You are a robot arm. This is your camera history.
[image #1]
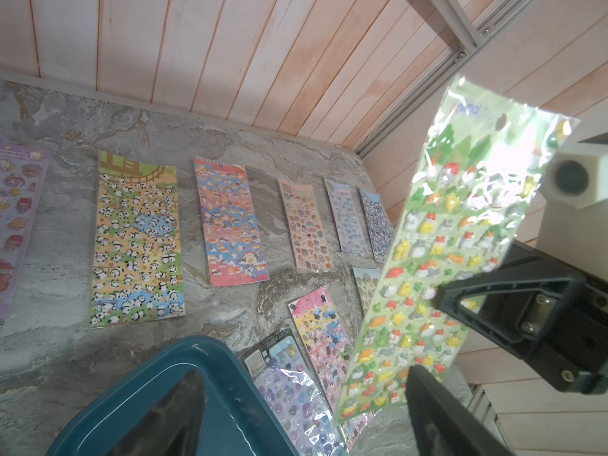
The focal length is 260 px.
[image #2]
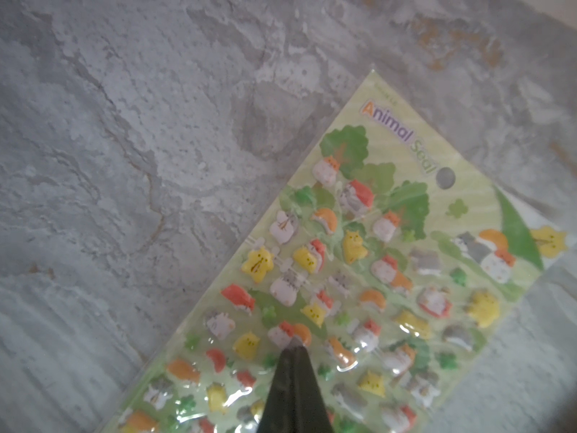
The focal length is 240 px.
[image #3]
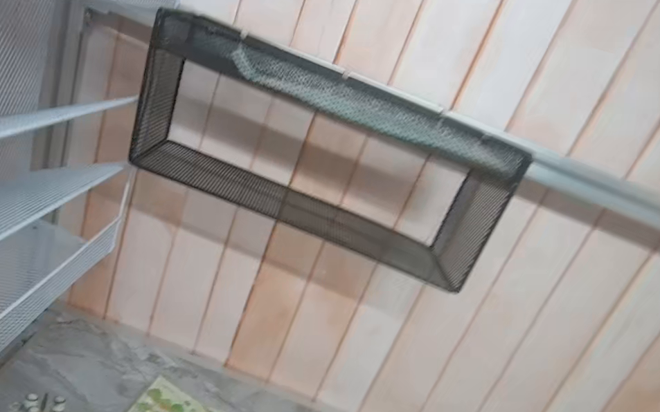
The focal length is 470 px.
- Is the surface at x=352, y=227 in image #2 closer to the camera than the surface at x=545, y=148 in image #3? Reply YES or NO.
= YES
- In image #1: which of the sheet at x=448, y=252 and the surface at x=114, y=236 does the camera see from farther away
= surface at x=114, y=236
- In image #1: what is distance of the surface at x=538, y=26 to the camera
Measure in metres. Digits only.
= 0.553
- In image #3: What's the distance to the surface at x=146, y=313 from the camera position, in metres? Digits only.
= 0.597
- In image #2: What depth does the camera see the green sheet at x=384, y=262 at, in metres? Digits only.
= 0.094
